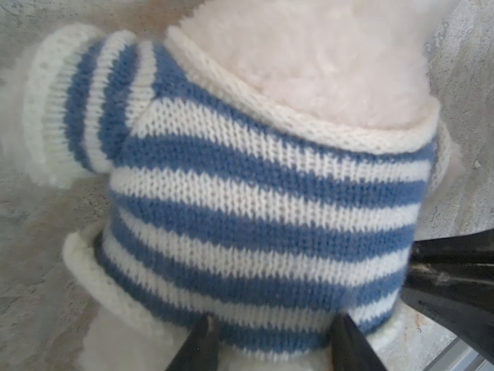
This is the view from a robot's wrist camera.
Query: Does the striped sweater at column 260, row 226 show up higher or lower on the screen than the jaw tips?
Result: Higher
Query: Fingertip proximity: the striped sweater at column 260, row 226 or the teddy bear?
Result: The striped sweater
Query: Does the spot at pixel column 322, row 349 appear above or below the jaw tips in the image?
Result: Below
